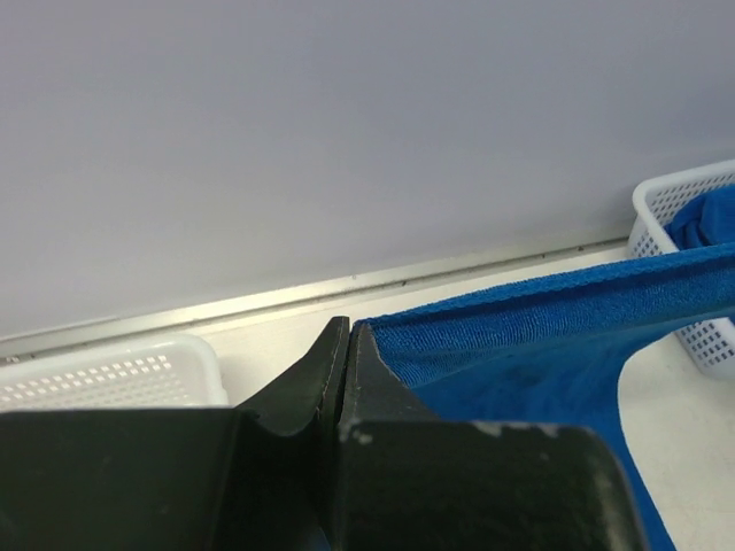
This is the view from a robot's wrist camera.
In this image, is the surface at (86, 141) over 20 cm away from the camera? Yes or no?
Yes.
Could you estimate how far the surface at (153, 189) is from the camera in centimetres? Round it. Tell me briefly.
38 cm, roughly.
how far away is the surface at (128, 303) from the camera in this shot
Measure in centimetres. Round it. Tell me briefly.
Roughly 52 cm from the viewpoint.
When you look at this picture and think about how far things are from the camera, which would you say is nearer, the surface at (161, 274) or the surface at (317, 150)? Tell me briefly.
Closer: the surface at (317, 150)
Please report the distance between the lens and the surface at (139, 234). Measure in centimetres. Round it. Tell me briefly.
About 42 cm from the camera.
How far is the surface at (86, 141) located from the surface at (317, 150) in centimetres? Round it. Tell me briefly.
Estimated: 17 cm.
